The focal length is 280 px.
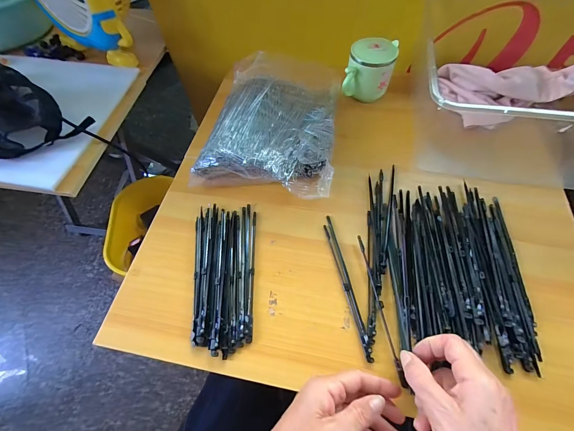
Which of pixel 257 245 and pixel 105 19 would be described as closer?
pixel 257 245

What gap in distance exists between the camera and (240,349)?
12.60 inches

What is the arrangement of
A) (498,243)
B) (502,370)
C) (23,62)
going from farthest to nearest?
(23,62) → (498,243) → (502,370)

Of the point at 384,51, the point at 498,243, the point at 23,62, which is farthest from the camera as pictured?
the point at 23,62

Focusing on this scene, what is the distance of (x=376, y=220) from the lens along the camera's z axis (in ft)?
1.287

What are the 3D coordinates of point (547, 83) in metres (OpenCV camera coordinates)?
(0.446, -0.226, 0.474)

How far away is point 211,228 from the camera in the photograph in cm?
39.6

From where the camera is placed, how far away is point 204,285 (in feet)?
1.153

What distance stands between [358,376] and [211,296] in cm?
18.8

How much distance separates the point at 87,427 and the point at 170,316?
2.196ft

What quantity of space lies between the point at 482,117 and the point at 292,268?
16.58 inches

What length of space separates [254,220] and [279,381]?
0.207m

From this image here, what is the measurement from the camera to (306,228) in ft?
1.298

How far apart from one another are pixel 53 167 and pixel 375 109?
619 millimetres

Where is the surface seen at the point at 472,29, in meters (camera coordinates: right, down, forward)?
(0.327, -0.327, 0.488)

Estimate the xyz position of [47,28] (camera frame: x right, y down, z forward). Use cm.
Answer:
(-59.8, -46.5, 69.0)

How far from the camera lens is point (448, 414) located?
0.210 meters

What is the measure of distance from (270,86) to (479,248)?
387 millimetres

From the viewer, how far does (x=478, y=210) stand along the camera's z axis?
387 millimetres

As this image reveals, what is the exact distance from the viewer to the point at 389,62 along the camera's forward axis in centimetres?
46.8

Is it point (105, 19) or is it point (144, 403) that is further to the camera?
point (144, 403)

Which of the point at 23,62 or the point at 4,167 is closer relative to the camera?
the point at 4,167

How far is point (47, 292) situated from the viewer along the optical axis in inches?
35.42
